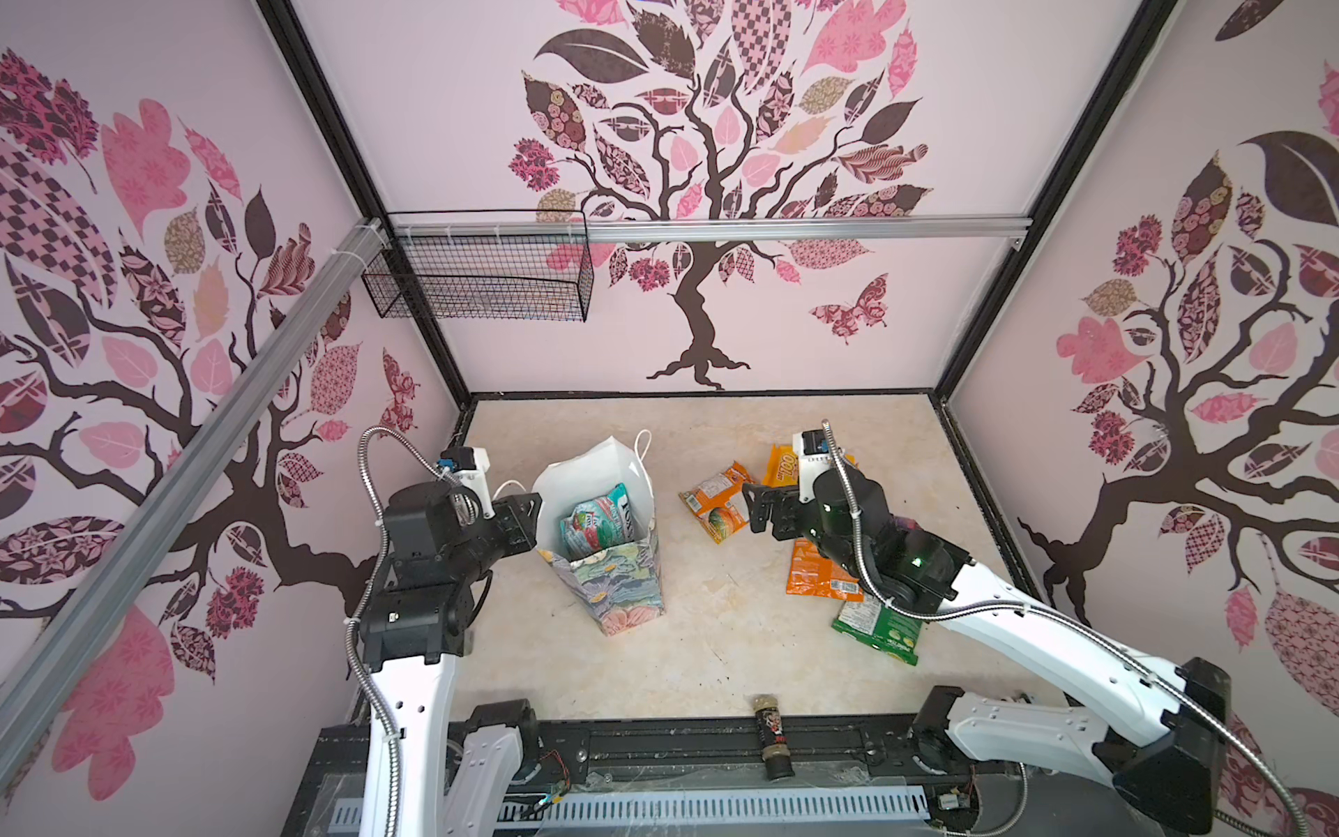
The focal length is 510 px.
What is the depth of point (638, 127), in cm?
82.4
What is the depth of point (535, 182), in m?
0.885
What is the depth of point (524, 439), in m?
1.140
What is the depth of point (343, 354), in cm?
83.7
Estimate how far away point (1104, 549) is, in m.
0.820
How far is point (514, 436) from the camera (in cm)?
115.0
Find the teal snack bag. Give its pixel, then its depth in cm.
(607, 524), 88.9 cm
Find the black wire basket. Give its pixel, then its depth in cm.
(445, 261), 95.6 cm
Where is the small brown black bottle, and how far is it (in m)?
(766, 707), 0.767 m
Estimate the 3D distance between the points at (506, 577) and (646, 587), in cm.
29.9
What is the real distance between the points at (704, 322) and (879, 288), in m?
0.383
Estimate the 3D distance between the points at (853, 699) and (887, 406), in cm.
68.0
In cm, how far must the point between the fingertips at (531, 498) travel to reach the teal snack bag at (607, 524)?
20.9
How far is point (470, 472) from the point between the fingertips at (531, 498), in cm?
11.8
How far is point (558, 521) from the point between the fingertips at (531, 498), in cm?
13.5
